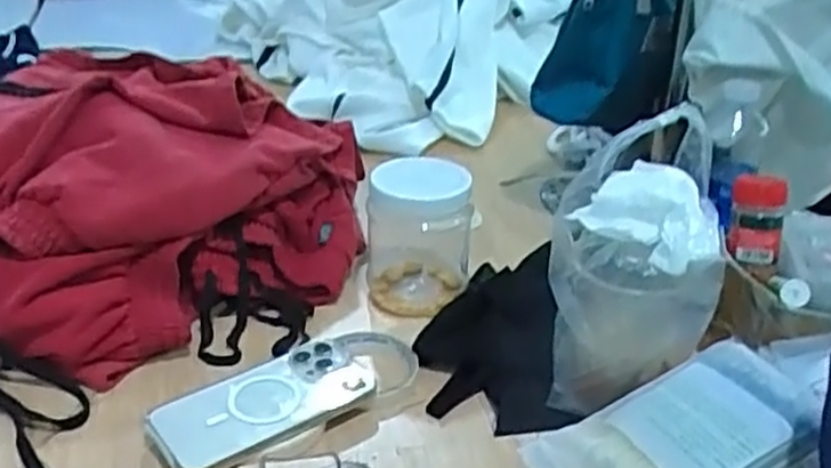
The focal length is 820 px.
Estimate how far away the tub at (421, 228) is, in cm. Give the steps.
Edge pixels: (420, 157), (420, 317)
Real size ≈ 15.1 cm
Size in pixels = 317 - 157 = 160 px
Depth = focal length × real size / size in pixels = 820 × 15.1 / 160 = 77.4 cm
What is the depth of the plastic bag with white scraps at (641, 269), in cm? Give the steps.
Edge pixels: (639, 122), (635, 389)
Real size ≈ 19.2 cm
Size in pixels = √((639 - 635)² + (389 - 122)²) = 267 px
Depth = focal length × real size / size in pixels = 820 × 19.2 / 267 = 59.0 cm
